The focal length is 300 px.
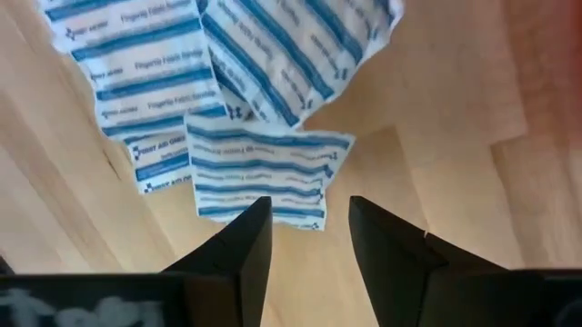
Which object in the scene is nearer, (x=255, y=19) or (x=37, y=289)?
(x=37, y=289)

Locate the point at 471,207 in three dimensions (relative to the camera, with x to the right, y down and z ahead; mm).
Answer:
(77, 19, 125)

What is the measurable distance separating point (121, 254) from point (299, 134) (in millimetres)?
141

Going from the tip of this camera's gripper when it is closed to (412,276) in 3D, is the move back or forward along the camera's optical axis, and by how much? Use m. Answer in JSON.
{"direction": "back", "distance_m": 0.043}

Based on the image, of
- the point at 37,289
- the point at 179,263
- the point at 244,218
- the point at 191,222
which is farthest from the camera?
the point at 191,222

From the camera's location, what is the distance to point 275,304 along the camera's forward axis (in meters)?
0.17

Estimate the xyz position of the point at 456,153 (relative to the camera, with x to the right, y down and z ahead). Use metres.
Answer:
(0.067, -0.003, 0.119)

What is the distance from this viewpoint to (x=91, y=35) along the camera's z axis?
0.12 meters

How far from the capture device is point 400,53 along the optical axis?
0.11 meters

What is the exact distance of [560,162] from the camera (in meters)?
0.11

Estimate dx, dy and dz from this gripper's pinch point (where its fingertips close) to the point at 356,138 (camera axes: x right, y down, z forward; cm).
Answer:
(1.8, -2.8, 1.6)

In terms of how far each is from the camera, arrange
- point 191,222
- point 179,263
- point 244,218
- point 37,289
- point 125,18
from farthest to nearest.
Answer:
point 191,222, point 125,18, point 244,218, point 179,263, point 37,289

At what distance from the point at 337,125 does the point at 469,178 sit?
58 mm

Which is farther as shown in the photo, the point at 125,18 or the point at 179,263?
the point at 125,18

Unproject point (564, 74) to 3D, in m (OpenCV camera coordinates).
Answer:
(0.095, -0.030, 0.101)

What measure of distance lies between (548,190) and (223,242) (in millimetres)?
126

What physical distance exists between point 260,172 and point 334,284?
7.4 centimetres

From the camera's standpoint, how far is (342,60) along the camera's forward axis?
9.9cm

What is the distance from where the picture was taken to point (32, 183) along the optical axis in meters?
0.18

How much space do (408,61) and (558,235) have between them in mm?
95

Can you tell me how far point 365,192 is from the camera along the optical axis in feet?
0.44

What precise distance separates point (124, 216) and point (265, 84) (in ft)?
0.41

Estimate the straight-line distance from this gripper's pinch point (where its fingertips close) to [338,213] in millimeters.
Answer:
34

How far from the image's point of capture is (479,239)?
0.422 feet

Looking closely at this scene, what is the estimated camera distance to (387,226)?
0.266 ft

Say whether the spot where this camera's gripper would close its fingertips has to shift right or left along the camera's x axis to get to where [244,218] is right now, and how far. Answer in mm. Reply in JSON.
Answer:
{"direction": "left", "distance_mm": 24}
